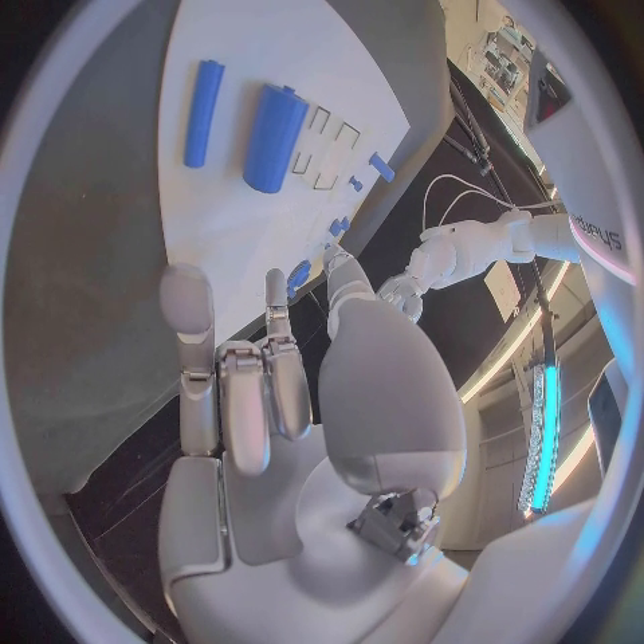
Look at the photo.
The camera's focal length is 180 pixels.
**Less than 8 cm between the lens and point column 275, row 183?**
No

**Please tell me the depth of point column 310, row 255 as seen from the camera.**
Roughly 37.7 cm

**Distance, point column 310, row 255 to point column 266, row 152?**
Roughly 27.9 cm

